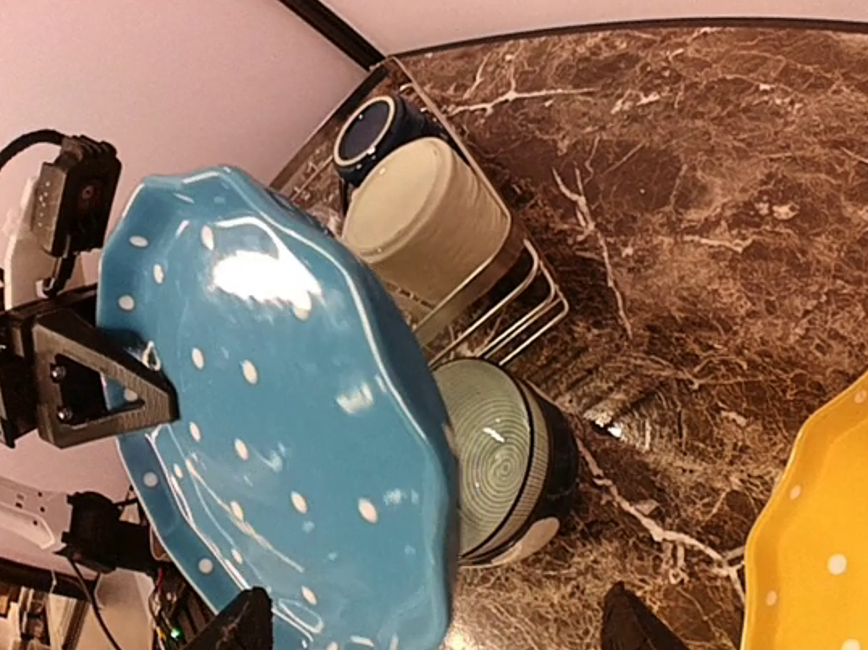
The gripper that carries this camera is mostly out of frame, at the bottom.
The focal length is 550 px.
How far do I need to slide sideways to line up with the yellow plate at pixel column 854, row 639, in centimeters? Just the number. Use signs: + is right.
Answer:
+16.3
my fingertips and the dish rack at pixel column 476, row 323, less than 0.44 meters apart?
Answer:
yes
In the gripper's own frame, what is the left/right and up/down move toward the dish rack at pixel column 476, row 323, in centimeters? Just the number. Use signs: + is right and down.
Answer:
+2.7, +6.6
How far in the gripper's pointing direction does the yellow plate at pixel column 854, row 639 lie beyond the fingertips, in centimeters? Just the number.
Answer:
2.4
